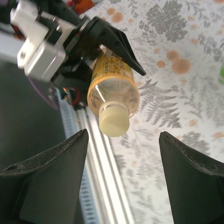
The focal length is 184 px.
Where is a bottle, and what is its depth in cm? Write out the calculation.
Pixel: (112, 84)
Edge pixels: (88, 88), (139, 99)
Apparent size = √((139 − 88)² + (99 − 88)²) = 52 px
Real size ≈ 6.3 cm
Distance from the camera = focal length × real size / apparent size = 184 × 6.3 / 52 = 22.3 cm
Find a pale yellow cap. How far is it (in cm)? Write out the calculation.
Pixel: (114, 119)
Edge pixels: (114, 101), (114, 136)
Apparent size = 136 − 101 = 35 px
Real size ≈ 3.8 cm
Distance from the camera = focal length × real size / apparent size = 184 × 3.8 / 35 = 20.0 cm
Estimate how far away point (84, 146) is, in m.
0.136
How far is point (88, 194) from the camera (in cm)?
49.5
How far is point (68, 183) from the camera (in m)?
0.100
